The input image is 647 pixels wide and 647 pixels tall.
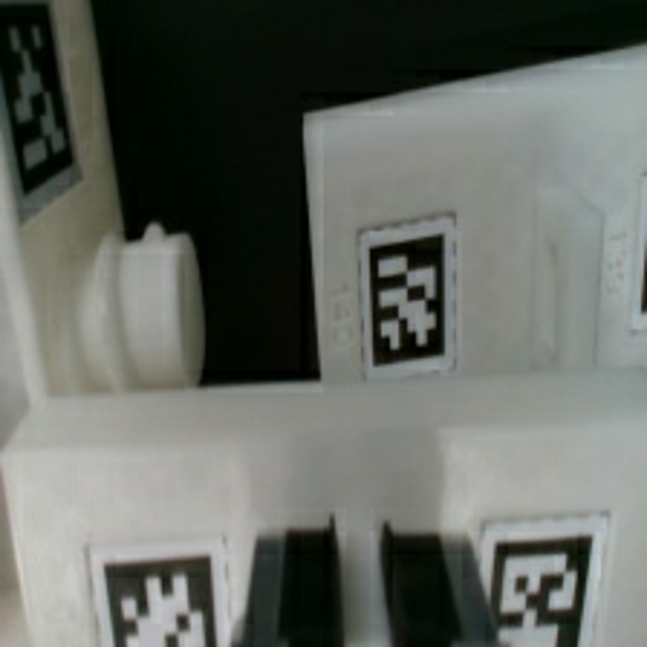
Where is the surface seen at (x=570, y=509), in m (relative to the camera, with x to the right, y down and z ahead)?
(0.041, 0.018, 0.077)

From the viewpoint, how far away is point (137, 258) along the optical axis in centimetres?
9.8

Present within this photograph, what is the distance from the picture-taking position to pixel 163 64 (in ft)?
0.40

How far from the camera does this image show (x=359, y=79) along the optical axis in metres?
0.12

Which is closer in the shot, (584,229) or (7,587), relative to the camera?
(584,229)

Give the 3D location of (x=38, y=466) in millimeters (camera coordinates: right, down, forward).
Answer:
(-45, 13, 72)

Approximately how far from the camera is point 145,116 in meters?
0.12

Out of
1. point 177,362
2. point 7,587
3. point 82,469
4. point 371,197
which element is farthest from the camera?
point 7,587

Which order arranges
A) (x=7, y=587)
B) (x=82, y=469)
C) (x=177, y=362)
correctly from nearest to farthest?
(x=82, y=469) → (x=177, y=362) → (x=7, y=587)

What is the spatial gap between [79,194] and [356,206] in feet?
0.22

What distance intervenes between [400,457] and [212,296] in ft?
0.25

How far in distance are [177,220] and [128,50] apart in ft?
0.09

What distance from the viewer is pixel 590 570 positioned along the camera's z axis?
80 mm

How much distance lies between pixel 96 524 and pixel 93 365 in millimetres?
27

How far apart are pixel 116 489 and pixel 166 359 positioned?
0.082ft

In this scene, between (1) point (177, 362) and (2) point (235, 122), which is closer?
(1) point (177, 362)

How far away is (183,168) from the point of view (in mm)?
126

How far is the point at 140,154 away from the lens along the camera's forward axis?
0.12 metres

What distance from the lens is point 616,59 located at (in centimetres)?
11.8

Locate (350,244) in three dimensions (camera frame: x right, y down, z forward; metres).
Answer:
(0.006, -0.011, 0.120)

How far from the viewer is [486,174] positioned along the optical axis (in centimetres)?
11.8

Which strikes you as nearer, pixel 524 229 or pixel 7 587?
pixel 524 229
